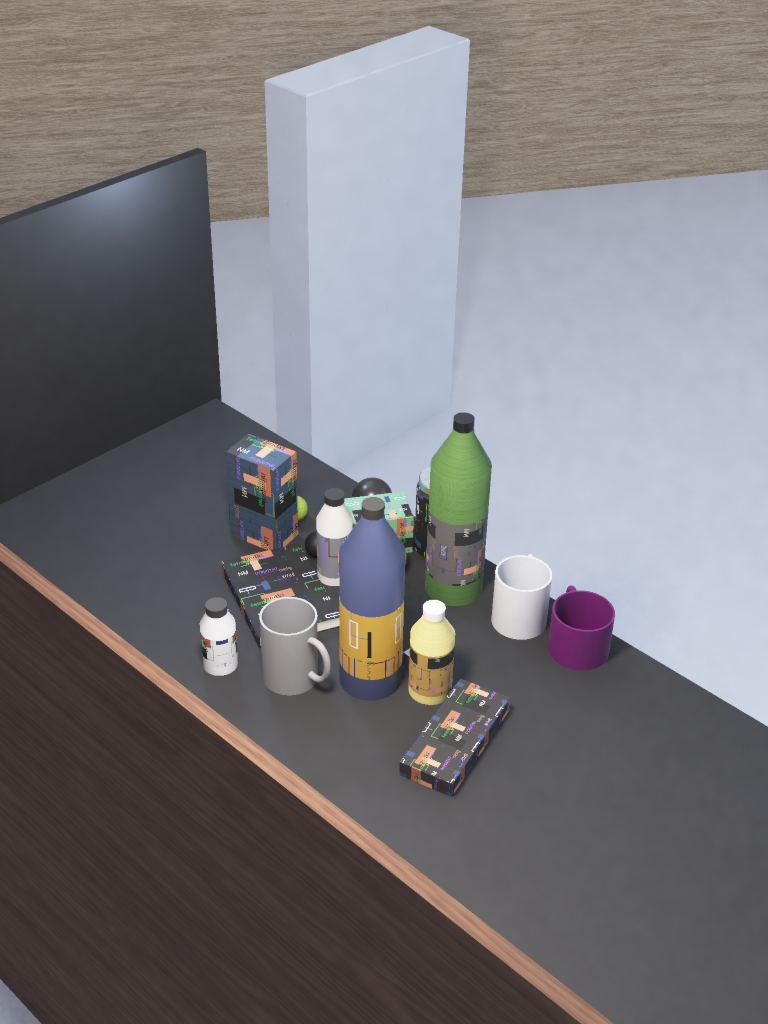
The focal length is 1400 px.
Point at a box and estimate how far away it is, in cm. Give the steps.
Location: (454, 737)
Opposite edges: (430, 720), (480, 753)
Apparent size = sqrt((480 - 430)^2 + (753 - 720)^2) = 60 px
Actual size ≈ 8.3 cm
Distance from the camera = focal length * actual size / apparent size = 1400 * 8.3 / 60 = 193.7 cm
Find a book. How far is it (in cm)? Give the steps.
Location: (276, 581)
Opposite edges: (238, 605), (321, 584)
Apparent size = sqrt((321 - 238)^2 + (605 - 584)^2) = 86 px
Actual size ≈ 13.0 cm
Distance from the camera = focal length * actual size / apparent size = 1400 * 13.0 / 86 = 211.6 cm
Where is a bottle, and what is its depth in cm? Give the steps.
Location: (218, 638)
Opposite edges: (201, 637), (235, 635)
Apparent size = sqrt((235 - 201)^2 + (637 - 635)^2) = 34 px
Actual size ≈ 4.7 cm
Distance from the camera = focal length * actual size / apparent size = 1400 * 4.7 / 34 = 193.5 cm
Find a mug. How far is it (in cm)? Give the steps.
Location: (291, 651)
Opposite edges: (292, 597), (297, 694)
Apparent size = sqrt((297 - 292)^2 + (694 - 597)^2) = 97 px
Actual size ≈ 13.7 cm
Distance from the camera = focal length * actual size / apparent size = 1400 * 13.7 / 97 = 197.7 cm
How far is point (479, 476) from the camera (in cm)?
197.8
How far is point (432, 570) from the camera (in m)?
2.094
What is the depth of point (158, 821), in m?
1.709
